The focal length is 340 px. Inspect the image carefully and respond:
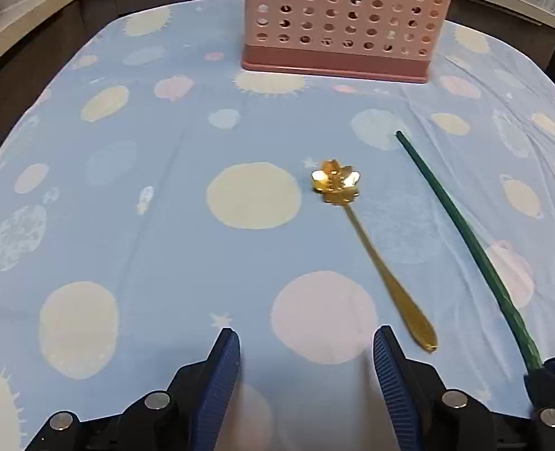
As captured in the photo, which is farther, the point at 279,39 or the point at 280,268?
the point at 279,39

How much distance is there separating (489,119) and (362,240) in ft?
0.676

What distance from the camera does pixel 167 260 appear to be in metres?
0.168

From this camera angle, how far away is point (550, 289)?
0.159 meters

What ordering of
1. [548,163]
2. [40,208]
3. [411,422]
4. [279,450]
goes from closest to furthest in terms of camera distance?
1. [411,422]
2. [279,450]
3. [40,208]
4. [548,163]

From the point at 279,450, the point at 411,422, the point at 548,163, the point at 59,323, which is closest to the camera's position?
the point at 411,422

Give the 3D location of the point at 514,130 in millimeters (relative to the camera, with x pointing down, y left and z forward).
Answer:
(-95, -222, 260)

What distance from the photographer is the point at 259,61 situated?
11.33 inches

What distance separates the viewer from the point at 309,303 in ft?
0.512

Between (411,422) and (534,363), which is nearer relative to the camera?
(411,422)

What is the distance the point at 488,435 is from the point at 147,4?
2.931 feet

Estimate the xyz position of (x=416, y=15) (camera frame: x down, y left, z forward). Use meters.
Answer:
(-0.188, -0.117, 0.244)

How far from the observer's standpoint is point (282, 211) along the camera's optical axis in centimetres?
18.9

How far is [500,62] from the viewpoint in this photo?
1.225 feet

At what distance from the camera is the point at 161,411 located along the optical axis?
72 millimetres

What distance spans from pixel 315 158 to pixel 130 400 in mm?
174

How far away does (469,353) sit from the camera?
13.8 cm

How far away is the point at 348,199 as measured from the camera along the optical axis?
194mm

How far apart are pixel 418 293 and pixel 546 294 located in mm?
91

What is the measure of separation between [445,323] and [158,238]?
0.505 feet

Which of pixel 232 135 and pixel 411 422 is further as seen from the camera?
pixel 232 135

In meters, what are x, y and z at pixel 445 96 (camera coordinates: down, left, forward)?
(-0.127, -0.158, 0.285)

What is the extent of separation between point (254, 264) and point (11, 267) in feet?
0.498
